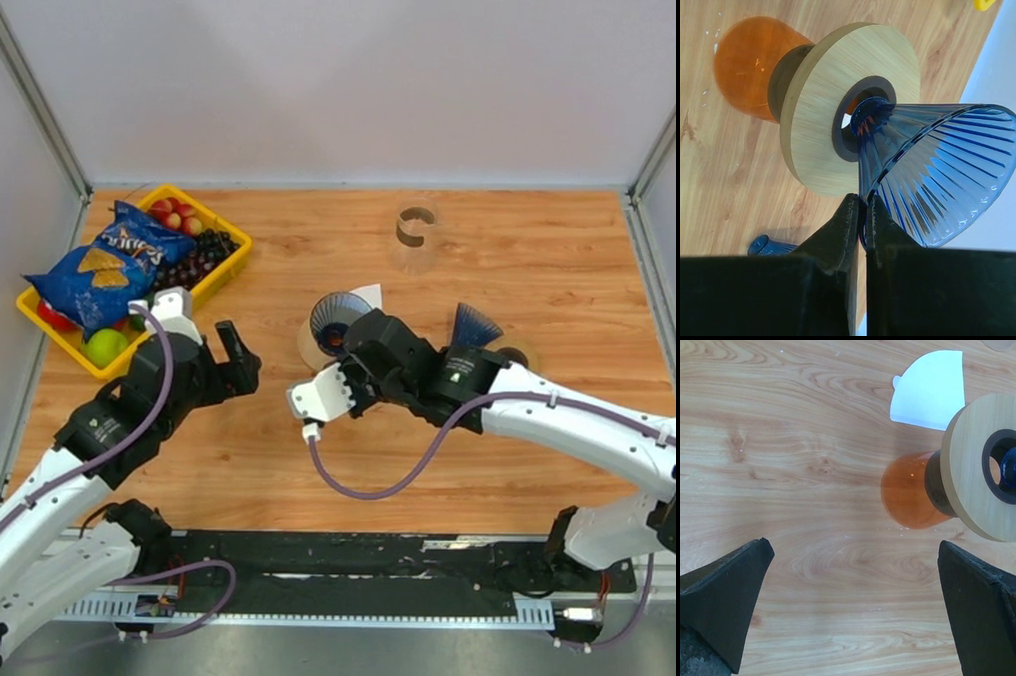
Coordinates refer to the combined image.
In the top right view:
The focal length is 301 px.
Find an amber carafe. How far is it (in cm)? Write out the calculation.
Location: (746, 66)
Edge pixels: (734, 108), (776, 19)
Apparent size = √((776 − 734)² + (108 − 19)²) = 98 px
Physical size ≈ 9.0 cm
Distance = focal length × physical size / apparent size = 301 × 9.0 / 98 = 27.6 cm
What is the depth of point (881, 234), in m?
0.09
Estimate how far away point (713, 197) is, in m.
0.31
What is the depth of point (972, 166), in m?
0.17
